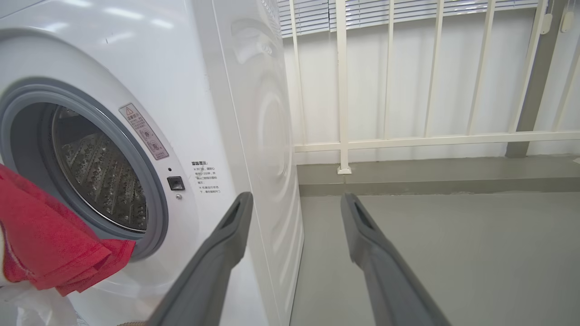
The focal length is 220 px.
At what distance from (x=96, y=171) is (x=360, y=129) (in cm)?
119.7

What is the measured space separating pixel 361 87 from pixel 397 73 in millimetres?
181

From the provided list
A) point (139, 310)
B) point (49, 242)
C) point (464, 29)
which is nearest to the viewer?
point (49, 242)

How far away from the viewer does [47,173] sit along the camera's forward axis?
1.473 ft

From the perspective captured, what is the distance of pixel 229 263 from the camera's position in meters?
0.08

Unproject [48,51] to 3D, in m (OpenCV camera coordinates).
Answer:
(-0.322, -0.175, 0.277)

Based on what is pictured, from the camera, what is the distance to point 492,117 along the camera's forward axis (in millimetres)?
1095

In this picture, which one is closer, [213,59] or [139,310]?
[213,59]

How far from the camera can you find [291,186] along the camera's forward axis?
0.69 metres

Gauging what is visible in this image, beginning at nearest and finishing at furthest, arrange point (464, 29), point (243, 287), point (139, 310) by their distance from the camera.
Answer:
point (243, 287)
point (139, 310)
point (464, 29)

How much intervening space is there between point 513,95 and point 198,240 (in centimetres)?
150.5

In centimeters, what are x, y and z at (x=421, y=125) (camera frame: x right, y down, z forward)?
(71.5, -30.5, 119.3)

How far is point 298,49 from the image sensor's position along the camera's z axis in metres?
1.19

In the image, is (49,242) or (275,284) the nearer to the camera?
(49,242)

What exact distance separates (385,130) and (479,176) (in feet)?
1.65

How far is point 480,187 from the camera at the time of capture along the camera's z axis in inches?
41.46

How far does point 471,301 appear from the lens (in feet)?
1.95

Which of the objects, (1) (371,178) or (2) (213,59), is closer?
(2) (213,59)

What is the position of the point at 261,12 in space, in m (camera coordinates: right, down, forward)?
(-0.054, -0.325, 0.420)

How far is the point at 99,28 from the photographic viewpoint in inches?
9.52

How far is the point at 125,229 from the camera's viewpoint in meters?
0.53

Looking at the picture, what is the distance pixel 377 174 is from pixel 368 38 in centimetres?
70.3

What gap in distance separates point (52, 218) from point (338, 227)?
35.22 inches
